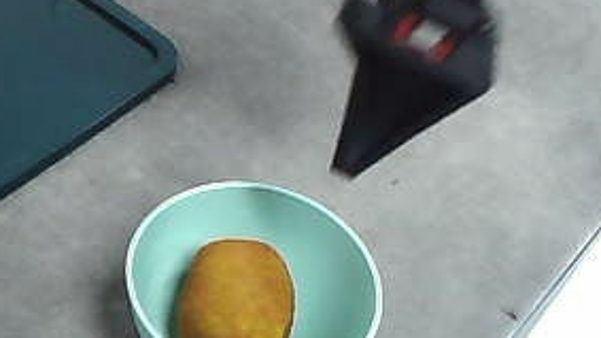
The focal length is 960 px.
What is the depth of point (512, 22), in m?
0.691
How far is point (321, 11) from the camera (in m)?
0.663
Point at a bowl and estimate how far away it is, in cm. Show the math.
Position in the image: (338, 290)
Edges: (130, 295), (381, 295)
Size in pixels = 381 − 130 = 251 px
Physical size ≈ 11.9 cm
Distance from the camera = focal length × physical size ÷ size in pixels = 960 × 11.9 ÷ 251 = 45.5 cm
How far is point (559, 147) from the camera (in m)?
0.620
